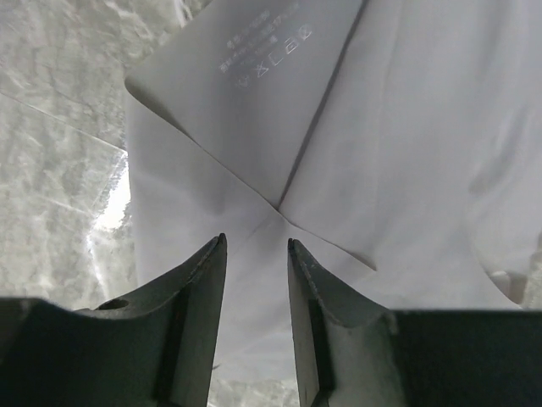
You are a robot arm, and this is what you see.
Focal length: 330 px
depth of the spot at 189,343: 8.5 centimetres
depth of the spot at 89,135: 14.5 centimetres
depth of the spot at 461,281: 21.0 centimetres
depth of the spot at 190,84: 14.2 centimetres
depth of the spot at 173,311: 7.2 centimetres
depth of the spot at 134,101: 14.2 centimetres
